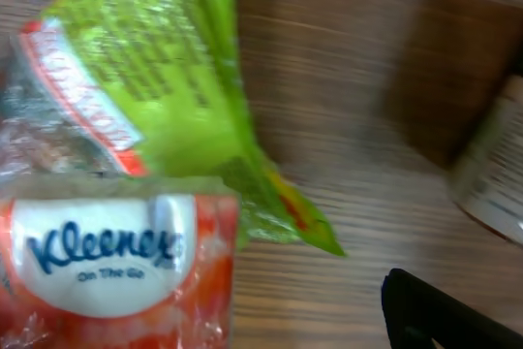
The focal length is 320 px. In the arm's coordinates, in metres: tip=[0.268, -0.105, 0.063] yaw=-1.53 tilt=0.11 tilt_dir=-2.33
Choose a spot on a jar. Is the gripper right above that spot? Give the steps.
Jar: pixel (498, 154)
Spot straight below the gripper: (215, 165)
Error right in the picture ≈ 0.111 m
Error up in the picture ≈ 0.022 m
Picture right, in the arm's axes = (cos(yaw), sin(yaw)) = (cos(-1.53), sin(-1.53)) = (0.041, -0.999)
Picture up, in the arm's axes = (-sin(yaw), cos(yaw)) = (0.999, 0.041)
Move = error right * picture right + error up * picture up = 0.111 * (0.041, -0.999) + 0.022 * (0.999, 0.041) = (0.027, -0.110) m
New position = tip + move = (0.268, -0.105) + (0.027, -0.110) = (0.295, -0.215) m
Distance to move = sqrt(0.027^2 + (-0.110)^2) = 0.113 m
Lined up (within 0.02 m)? 0.113 >= 0.02, so no
